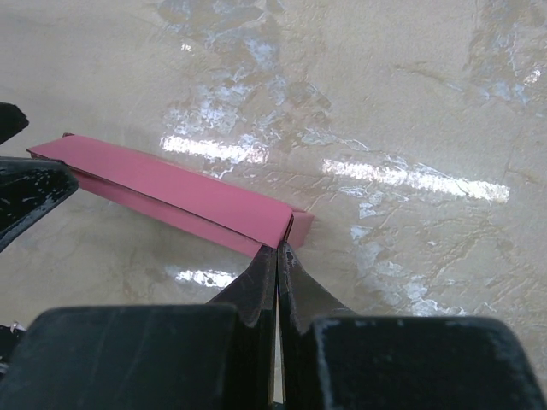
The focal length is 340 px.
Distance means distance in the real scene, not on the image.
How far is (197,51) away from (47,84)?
13.2 centimetres

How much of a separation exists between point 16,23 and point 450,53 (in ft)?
1.122

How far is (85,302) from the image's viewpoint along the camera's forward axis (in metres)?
0.257

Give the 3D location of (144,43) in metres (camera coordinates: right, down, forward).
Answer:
(-0.104, -0.128, 0.256)

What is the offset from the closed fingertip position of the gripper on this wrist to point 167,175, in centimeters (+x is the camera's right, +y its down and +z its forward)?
(-5.2, -3.4, 1.1)

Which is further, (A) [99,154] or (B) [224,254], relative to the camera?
(B) [224,254]

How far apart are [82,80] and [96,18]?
5.1cm

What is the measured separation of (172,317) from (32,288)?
305 mm

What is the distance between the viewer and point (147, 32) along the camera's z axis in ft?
0.841

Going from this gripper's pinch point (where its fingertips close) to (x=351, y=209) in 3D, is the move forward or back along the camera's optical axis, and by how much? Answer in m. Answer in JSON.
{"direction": "forward", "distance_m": 0.074}

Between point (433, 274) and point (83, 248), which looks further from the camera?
point (83, 248)

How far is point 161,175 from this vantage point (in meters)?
0.160

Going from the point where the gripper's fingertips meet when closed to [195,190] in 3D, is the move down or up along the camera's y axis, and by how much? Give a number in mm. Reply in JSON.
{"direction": "up", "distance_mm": 27}

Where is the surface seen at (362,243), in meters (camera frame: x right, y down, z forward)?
(0.054, 0.022, 0.221)

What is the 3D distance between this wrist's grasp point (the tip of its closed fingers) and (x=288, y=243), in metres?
0.007

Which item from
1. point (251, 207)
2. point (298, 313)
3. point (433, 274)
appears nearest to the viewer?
point (298, 313)

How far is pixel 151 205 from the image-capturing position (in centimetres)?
16.0

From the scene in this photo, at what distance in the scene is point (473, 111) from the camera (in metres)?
0.211

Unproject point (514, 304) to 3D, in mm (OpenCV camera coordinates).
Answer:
(143, 58, 203)

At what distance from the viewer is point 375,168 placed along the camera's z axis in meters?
0.221

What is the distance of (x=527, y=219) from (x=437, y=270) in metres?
0.062

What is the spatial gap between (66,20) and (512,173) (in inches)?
13.80

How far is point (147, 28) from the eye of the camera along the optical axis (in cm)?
25.7

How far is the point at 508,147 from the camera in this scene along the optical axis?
0.207 meters

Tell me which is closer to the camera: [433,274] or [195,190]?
[195,190]

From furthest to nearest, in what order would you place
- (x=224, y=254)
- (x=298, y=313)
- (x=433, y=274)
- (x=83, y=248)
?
(x=83, y=248) > (x=224, y=254) > (x=433, y=274) > (x=298, y=313)

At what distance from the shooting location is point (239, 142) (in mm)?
239
